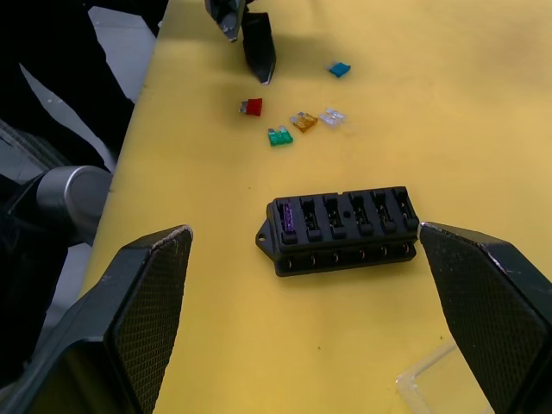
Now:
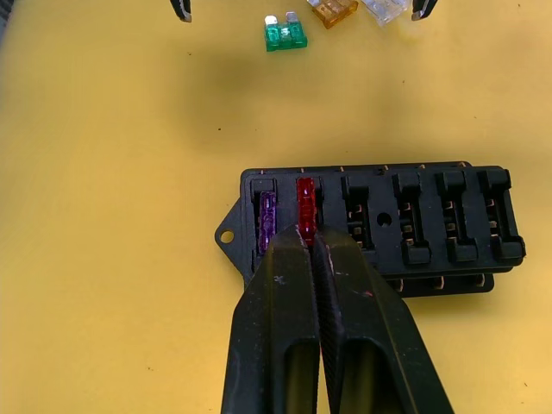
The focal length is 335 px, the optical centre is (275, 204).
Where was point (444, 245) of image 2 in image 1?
[379, 225]
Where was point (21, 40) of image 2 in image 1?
[131, 150]
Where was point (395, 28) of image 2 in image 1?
[340, 130]
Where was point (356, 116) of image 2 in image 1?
[324, 175]
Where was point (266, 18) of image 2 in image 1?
[269, 130]
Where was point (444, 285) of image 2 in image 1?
[386, 252]
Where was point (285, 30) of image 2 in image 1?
[280, 135]
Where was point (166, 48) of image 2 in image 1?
[214, 149]
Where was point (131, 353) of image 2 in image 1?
[211, 311]
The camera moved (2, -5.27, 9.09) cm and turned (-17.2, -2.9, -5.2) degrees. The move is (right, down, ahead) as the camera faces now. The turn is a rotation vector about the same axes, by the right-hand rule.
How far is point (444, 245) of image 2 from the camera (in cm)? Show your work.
In image 1: (379, 225)
Lens distortion: small
Corrected for the turn = (379, 225) rotated by (17.2, 2.9, 5.2) degrees = (403, 133)
Parallax in y = 133 - 245 = -112 px
Pixels from centre = 133 - 204 = -71 px
Depth = (focal length · move down - pixels from centre · move ahead) / parallax = (335 · (-5.27) - (-71) · 9.09) / (-112) = (-1765.45 - (-645.39)) / (-112) = -1120.06 / (-112) = 10.0 cm
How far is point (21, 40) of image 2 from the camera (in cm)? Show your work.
In image 1: (131, 150)
Lens distortion: too large to triangulate
Depth by eye ≈ 14.1 cm
